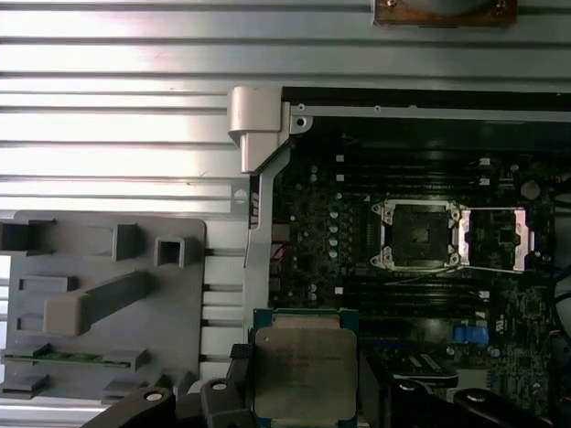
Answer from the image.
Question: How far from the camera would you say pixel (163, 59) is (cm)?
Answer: About 41.4 cm

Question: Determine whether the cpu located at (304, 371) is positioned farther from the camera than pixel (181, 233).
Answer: No

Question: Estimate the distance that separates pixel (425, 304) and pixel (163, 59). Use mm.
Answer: About 397 mm

